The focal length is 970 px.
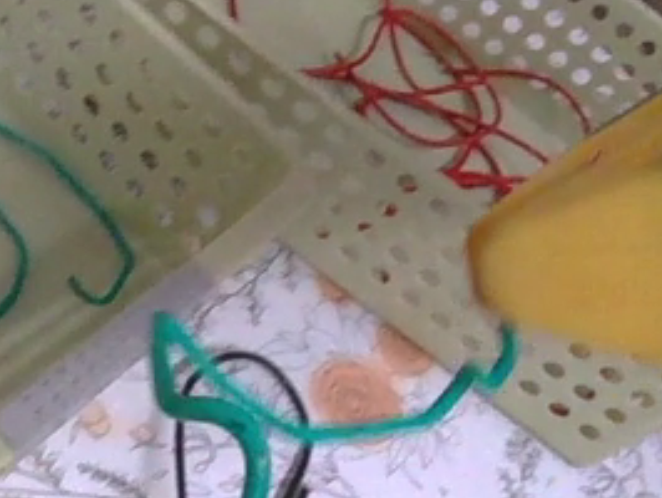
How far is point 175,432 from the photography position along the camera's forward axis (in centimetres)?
33.1

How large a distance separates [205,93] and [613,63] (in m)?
0.263

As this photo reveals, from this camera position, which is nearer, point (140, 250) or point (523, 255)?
point (523, 255)

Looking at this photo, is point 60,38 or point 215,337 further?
point 215,337

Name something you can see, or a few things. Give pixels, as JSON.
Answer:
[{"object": "green cable", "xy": [257, 489]}]

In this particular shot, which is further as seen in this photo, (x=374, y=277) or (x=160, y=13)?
(x=374, y=277)

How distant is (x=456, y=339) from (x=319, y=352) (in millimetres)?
56

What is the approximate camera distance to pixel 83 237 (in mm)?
359

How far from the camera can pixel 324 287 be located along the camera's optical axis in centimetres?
40.5

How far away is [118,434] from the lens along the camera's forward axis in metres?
0.321

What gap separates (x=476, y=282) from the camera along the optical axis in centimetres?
16.2

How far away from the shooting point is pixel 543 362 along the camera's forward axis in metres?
0.382

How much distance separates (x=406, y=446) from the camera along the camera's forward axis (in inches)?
14.80

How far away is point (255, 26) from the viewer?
18.93 inches

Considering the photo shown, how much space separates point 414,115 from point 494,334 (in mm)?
152

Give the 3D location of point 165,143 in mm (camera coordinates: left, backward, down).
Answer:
(58, -339, -37)

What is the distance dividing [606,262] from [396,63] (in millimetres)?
336

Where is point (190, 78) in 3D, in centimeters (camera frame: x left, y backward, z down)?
(4.7, -32.2, -5.6)
